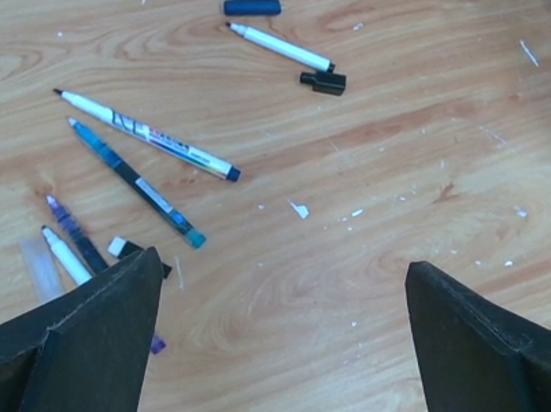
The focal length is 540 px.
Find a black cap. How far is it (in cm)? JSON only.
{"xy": [325, 82], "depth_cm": 39.4}
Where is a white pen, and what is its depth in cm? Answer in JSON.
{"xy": [252, 34], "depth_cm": 39.3}
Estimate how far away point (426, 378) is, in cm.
12.6
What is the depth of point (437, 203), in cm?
40.4
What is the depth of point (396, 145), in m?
0.41
